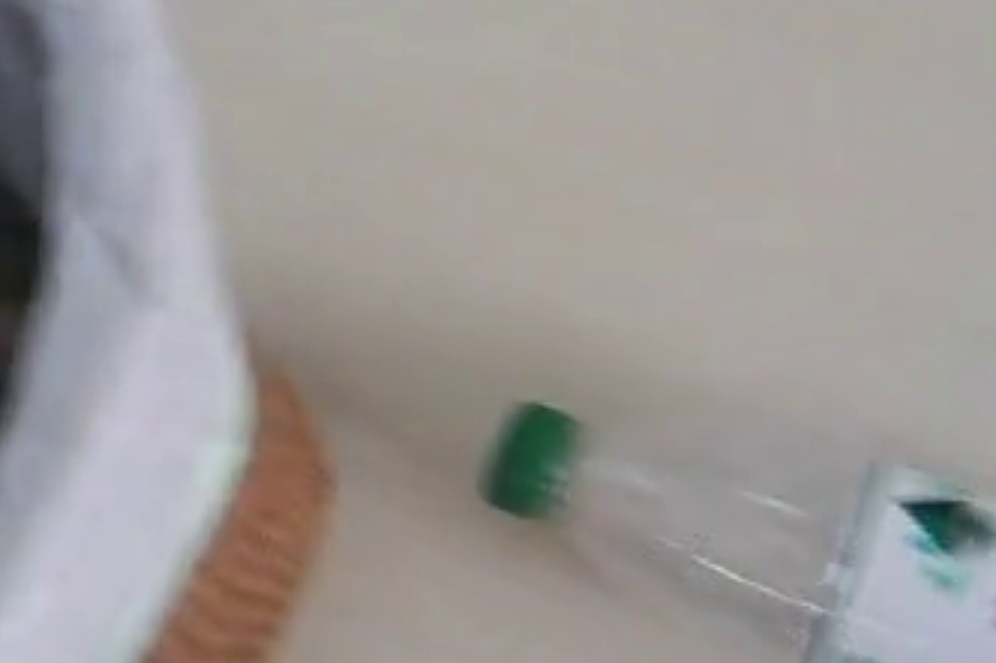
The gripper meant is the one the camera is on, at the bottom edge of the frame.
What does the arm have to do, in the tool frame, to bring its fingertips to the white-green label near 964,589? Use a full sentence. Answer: Using the gripper's own axes, the move from the fingertips to the white-green label near 964,589 is 11.4 centimeters to the right, 13.3 centimeters down and 21.3 centimeters forward.
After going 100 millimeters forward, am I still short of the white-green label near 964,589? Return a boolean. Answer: True
